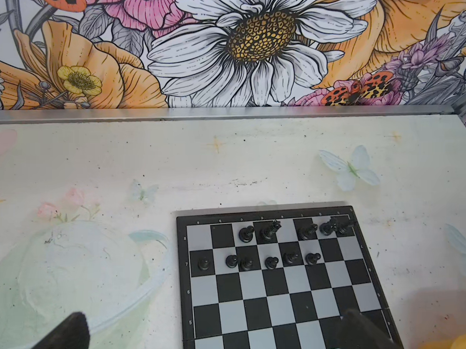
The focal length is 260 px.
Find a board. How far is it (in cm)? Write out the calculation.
Position in the image: (275, 318)
Edges: (182, 320), (389, 309)
Span in pixels = sqrt((389 - 182)^2 + (320 - 309)^2) = 207 px
Real span: about 28.1 cm
Distance from the camera = focal length * real span / span in pixels = 260 * 28.1 / 207 = 35.3 cm
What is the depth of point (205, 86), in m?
0.47
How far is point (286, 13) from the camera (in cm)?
37.2
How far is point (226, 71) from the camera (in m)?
0.44
